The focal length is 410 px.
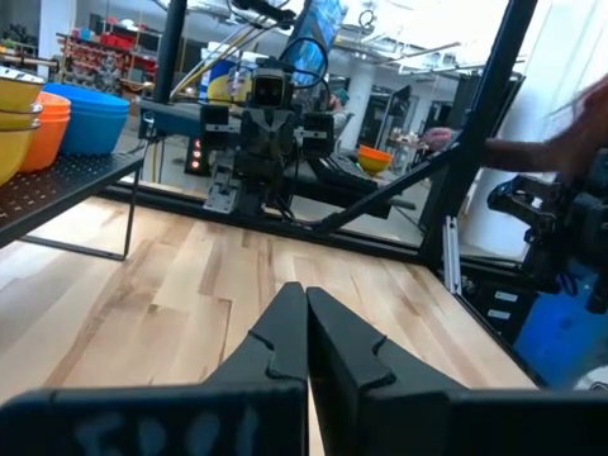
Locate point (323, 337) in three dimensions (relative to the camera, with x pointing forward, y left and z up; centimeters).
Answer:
(8.0, -0.4, -2.1)

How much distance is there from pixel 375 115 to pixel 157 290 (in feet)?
12.712

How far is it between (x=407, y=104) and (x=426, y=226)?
3.462 meters

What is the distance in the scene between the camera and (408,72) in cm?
394.4

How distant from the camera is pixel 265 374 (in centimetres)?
6.1

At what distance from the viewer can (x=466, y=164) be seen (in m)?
0.795

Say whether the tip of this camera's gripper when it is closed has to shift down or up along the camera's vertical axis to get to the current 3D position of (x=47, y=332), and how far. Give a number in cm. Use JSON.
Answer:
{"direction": "down", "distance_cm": 7.2}

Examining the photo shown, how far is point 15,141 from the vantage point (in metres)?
0.236

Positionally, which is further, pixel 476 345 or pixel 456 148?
pixel 456 148

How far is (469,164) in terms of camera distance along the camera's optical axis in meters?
0.795

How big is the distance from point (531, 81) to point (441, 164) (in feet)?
11.794

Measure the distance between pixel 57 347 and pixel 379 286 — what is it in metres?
0.434

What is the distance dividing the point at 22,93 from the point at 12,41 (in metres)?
4.728

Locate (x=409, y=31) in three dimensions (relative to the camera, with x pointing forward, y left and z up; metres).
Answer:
(3.870, -0.969, 1.820)

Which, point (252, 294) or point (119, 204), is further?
point (119, 204)

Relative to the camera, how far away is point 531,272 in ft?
2.931

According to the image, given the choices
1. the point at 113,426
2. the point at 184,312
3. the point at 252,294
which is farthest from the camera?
the point at 252,294

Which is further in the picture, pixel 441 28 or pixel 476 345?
pixel 441 28

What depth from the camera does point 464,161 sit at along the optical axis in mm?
793

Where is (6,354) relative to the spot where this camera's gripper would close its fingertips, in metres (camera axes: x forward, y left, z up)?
(0.194, 0.237, -0.080)

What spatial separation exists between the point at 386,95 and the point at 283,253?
12.114 ft

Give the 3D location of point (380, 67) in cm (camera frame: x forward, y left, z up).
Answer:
(392.7, -71.2, 150.8)

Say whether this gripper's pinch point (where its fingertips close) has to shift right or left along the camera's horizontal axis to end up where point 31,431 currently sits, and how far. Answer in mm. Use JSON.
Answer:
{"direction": "left", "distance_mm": 25}

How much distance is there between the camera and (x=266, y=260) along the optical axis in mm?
602

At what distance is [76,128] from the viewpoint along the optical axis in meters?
0.427

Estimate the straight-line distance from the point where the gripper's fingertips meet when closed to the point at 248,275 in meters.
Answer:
0.445

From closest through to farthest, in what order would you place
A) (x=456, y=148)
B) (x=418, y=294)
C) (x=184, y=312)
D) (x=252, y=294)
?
(x=184, y=312)
(x=252, y=294)
(x=418, y=294)
(x=456, y=148)
